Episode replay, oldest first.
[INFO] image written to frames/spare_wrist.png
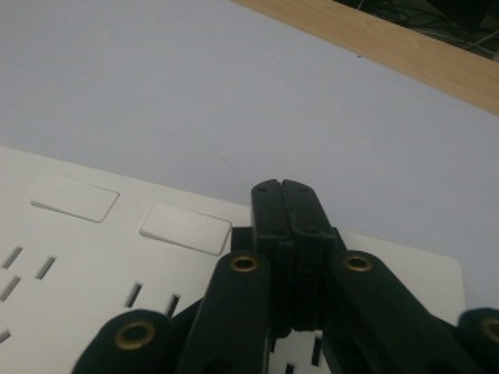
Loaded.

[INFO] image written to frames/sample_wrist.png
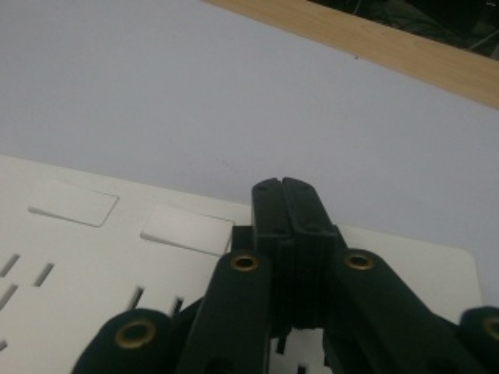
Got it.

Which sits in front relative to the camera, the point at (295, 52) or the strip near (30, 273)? the strip near (30, 273)
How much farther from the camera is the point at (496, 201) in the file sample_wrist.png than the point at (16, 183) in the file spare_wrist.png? 2.7 cm
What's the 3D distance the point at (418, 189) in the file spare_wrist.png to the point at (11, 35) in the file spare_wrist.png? approx. 28.0 cm
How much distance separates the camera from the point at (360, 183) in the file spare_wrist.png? approx. 16.2 cm
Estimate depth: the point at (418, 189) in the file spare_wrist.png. approx. 16.1 cm
